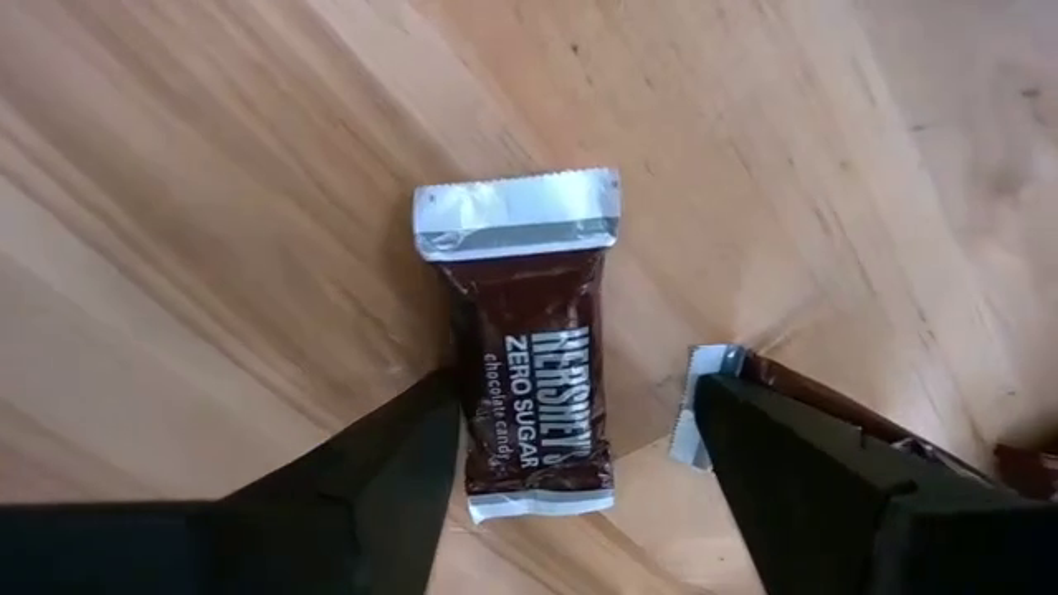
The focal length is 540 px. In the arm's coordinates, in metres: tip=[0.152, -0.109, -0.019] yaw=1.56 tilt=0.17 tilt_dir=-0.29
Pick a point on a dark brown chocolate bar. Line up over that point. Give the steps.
Dark brown chocolate bar: at (529, 372)
Going straight down, the gripper lands at: (590, 388)
Error right in the image ≈ -0.011 m
Error up in the image ≈ 0.013 m
Image right, in the arm's axes = (cos(yaw), sin(yaw)) = (cos(1.56), sin(1.56)) = (0.011, 1.000)
Image up, in the arm's axes = (-sin(yaw), cos(yaw)) = (-1.000, 0.011)
Move = error right × image right + error up × image up = -0.011 × (0.011, 1.000) + 0.013 × (-1.000, 0.011) = (-0.013, -0.011) m
New position = tip + move = (0.152, -0.109) + (-0.013, -0.011) = (0.139, -0.120) m
Distance to move = √((-0.013)² + (-0.011)²) = 0.017 m
Lined up already (within 0.02 m)? 0.017 < 0.02, so yes
